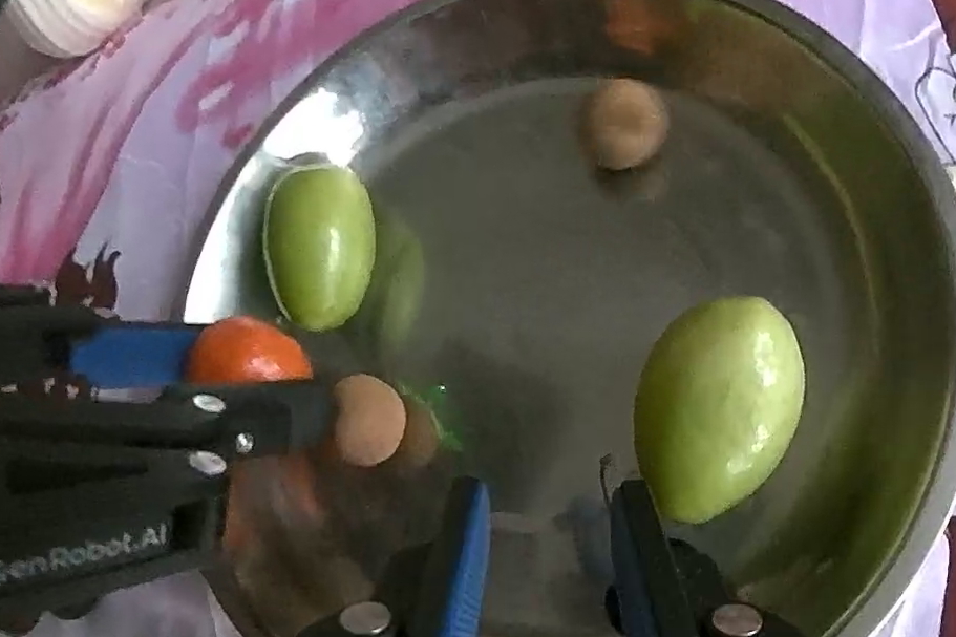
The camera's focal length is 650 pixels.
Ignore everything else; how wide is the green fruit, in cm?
4.0 cm

